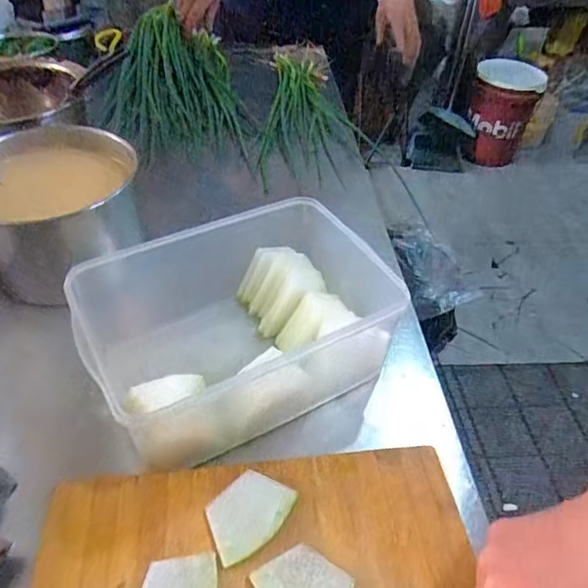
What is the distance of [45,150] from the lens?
61.4 cm

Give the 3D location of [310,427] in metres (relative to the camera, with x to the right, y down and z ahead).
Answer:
(0.016, 0.126, 0.501)

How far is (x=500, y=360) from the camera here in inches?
65.16

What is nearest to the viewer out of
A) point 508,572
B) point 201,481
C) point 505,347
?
point 508,572

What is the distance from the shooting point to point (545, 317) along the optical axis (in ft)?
6.05

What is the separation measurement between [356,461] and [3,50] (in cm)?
86.8

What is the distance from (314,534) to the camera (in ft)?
1.30

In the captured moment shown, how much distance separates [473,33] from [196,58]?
1778 millimetres

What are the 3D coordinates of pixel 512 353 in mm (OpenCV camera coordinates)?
(697, 189, 1691)

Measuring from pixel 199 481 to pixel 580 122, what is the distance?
2721 mm

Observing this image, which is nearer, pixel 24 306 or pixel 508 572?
pixel 508 572

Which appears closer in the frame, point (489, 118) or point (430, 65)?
point (430, 65)

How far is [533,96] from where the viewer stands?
7.523 feet

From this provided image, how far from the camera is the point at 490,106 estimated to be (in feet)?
7.88

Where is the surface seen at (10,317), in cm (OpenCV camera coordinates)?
(-30.8, 2.5, 57.7)

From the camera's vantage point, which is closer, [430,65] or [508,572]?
[508,572]

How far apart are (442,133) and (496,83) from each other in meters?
0.32

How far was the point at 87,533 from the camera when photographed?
0.39 metres

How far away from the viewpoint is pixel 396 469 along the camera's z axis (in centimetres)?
43.7

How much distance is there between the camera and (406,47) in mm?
1069

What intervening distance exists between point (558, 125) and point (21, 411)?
8.737 feet

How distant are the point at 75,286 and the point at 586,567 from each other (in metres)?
0.43

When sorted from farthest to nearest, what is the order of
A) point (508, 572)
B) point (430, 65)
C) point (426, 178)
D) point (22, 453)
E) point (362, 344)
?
1. point (426, 178)
2. point (430, 65)
3. point (22, 453)
4. point (362, 344)
5. point (508, 572)
